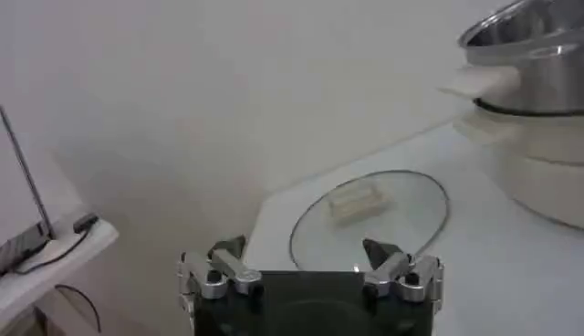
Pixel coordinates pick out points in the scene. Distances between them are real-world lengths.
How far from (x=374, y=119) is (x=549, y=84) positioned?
1.475 ft

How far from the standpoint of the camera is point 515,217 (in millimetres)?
380

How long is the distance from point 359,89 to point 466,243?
41.0 centimetres

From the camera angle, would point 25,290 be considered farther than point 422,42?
No

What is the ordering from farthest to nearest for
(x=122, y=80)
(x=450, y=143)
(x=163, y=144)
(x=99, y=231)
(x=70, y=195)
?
(x=70, y=195)
(x=163, y=144)
(x=122, y=80)
(x=450, y=143)
(x=99, y=231)

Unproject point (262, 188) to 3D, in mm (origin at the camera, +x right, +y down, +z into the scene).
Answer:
(-76, 56, 838)

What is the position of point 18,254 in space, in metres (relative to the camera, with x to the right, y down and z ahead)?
(-0.500, 0.158, 0.552)

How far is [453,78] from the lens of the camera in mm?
340

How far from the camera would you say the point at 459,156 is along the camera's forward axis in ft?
1.819

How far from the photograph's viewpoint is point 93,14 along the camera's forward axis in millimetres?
687

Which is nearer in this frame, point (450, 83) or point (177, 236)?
point (450, 83)

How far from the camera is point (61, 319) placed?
85.1 cm

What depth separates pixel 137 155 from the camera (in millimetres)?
842

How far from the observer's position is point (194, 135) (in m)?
0.790

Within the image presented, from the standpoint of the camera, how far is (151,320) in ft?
3.888

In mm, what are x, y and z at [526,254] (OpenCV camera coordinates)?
(264, 95, 332)

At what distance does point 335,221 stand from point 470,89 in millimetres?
320

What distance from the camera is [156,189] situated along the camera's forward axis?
0.889 meters

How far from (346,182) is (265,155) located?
22.9cm

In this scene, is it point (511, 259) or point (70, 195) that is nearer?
point (511, 259)

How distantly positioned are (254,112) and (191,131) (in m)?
0.182

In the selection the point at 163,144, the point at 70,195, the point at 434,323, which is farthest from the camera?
the point at 70,195

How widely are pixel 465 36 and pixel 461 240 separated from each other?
10.41 inches
